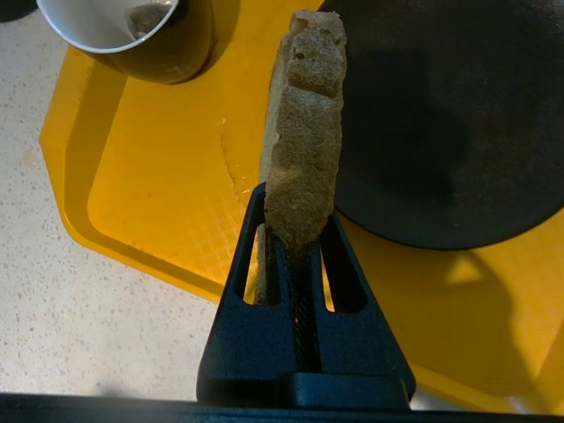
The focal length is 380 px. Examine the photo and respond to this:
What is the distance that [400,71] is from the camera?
0.261m

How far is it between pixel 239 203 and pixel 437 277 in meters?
0.151

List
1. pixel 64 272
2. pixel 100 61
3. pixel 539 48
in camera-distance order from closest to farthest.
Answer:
pixel 100 61 → pixel 539 48 → pixel 64 272

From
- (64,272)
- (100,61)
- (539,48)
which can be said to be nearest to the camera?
(100,61)

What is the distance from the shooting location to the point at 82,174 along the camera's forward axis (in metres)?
0.286

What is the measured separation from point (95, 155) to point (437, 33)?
0.864 ft

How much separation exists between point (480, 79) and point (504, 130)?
37 millimetres

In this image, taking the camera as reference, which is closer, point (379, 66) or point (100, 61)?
point (100, 61)

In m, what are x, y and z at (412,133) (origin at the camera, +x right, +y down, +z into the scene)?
(0.087, -0.053, 0.263)

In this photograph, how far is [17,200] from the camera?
0.304 meters

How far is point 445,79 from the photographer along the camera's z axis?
0.259 metres

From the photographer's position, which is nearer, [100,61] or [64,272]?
[100,61]

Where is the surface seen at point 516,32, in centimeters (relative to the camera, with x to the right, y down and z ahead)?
(14.9, -11.5, 25.2)

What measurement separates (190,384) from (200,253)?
0.351 ft

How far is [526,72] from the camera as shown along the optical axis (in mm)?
254

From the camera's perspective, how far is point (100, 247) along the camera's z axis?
0.285 m

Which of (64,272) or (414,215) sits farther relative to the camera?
(64,272)

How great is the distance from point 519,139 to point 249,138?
0.180 m

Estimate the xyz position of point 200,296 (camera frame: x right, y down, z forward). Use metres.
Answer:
(-0.061, 0.063, 0.278)

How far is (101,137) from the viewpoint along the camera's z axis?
290mm

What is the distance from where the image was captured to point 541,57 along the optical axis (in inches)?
9.91

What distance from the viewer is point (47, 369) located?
307 mm

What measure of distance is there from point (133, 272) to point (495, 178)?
27.2 centimetres
